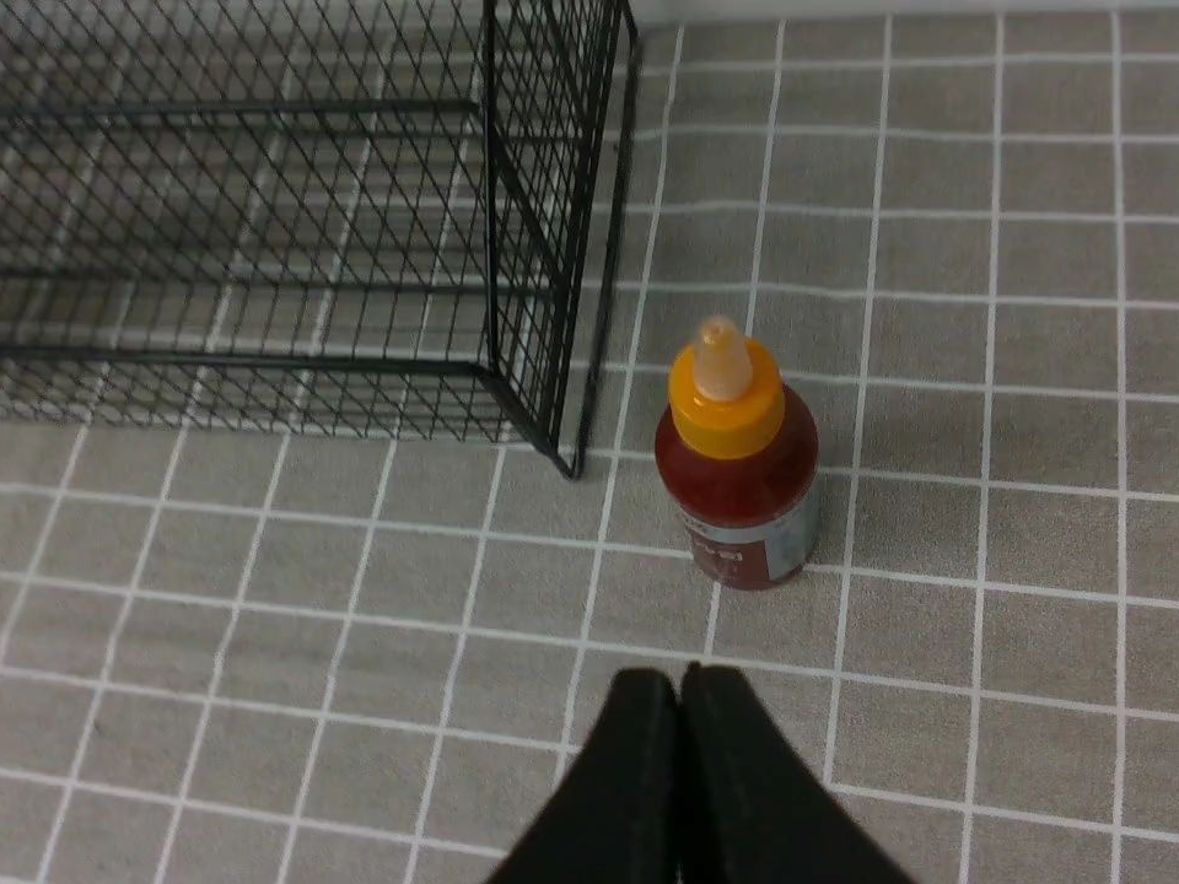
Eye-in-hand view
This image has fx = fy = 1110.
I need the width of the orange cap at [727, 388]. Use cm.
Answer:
3.4 cm
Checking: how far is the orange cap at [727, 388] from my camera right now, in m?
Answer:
0.299 m
